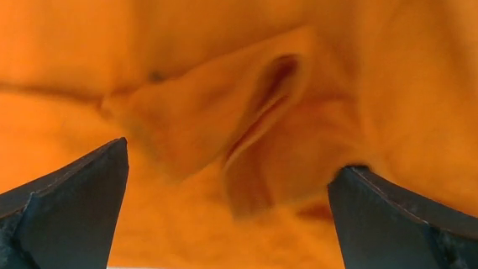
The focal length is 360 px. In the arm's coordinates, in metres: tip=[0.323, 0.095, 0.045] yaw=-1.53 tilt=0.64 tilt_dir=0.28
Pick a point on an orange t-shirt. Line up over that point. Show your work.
Orange t-shirt: pixel (289, 47)
Going straight down, the gripper lands at: (232, 144)
Offset right in the picture ≈ 0.024 m
Offset up in the picture ≈ 0.045 m
Picture right, in the arm's axes = (cos(yaw), sin(yaw)) = (cos(-1.53), sin(-1.53)) = (0.041, -0.999)
Picture up, in the arm's axes = (-sin(yaw), cos(yaw)) = (0.999, 0.041)
Move = offset right × picture right + offset up × picture up = 0.024 × (0.041, -0.999) + 0.045 × (0.999, 0.041) = (0.046, -0.022) m
Target = tip + move = (0.323, 0.095) + (0.046, -0.022) = (0.369, 0.073) m
Distance to move = √(0.046² + (-0.022)²) = 0.051 m
Lined up already (within 0.02 m)? 0.051 ≥ 0.02, so no
